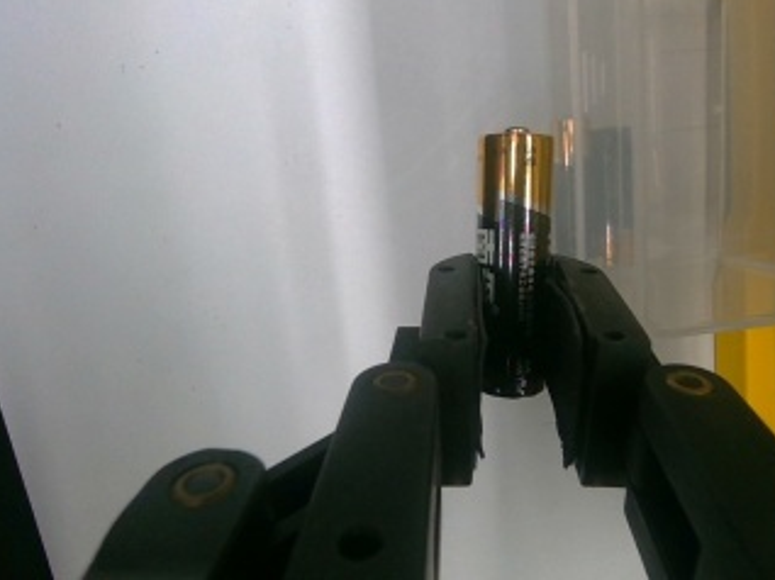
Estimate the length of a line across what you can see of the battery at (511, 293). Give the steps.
Physical span ~ 4.4 cm
Opposite edges: (508, 396), (516, 128)
Apparent span = sqrt((516 - 508)**2 + (396 - 128)**2) = 268 px
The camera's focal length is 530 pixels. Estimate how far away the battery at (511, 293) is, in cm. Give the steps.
Depth = focal length * physical span / apparent span = 530 * 4.4 / 268 = 8.7 cm
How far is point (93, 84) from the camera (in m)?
0.18
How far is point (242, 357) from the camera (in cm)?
21.1
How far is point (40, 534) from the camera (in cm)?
21.2
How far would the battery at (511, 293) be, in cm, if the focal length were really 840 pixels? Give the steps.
Depth = focal length * physical span / apparent span = 840 * 4.4 / 268 = 13.8 cm
